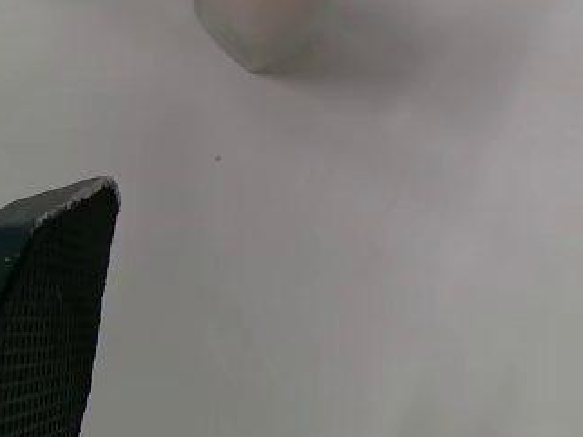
(1) Is it the case that the spot at pixel (511, 113) lies farther from the camera than the spot at pixel (28, 379)?
A) No B) Yes
Solution: B)
(2) distance from camera to the spot at pixel (256, 22)?
A) 0.867 metres B) 0.098 metres C) 0.419 metres D) 0.203 metres
Solution: D)
(3) Could you estimate how far the spot at pixel (536, 38) is from the camera?
A) 0.240 metres B) 0.171 metres C) 0.121 metres
Solution: A)
(4) Quick one: depth of the spot at pixel (221, 144)?
A) 0.211 metres B) 0.145 metres C) 0.308 metres D) 0.099 metres
Solution: A)
(5) what depth is the spot at pixel (207, 104) at
A) 2.155 metres B) 0.217 metres C) 1.002 metres D) 0.466 metres
Solution: B)
(6) Please estimate how far the spot at pixel (221, 144) lies from the spot at pixel (28, 379).
A) 0.146 metres B) 0.418 metres C) 0.247 metres D) 0.086 metres
Solution: A)
